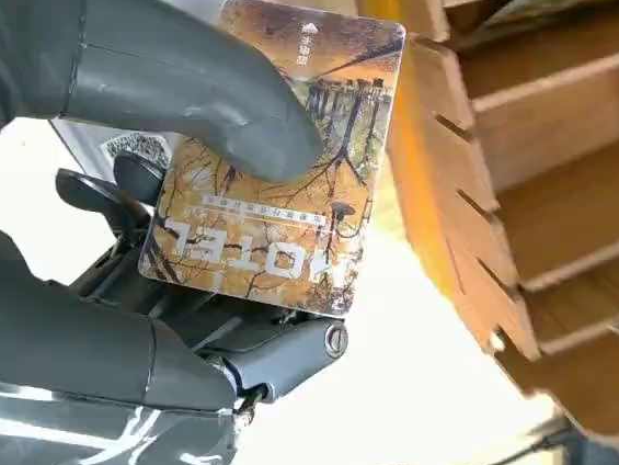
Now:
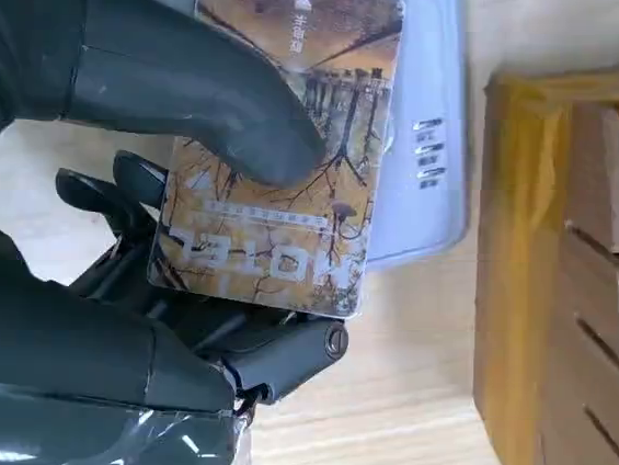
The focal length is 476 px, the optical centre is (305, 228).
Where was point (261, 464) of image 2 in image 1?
hidden
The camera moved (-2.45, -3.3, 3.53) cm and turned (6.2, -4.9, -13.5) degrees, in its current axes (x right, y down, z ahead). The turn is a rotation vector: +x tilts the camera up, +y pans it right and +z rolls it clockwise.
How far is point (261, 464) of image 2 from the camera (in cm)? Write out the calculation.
In image 1: hidden, so can't triangulate
Estimated depth ~ 24.2 cm
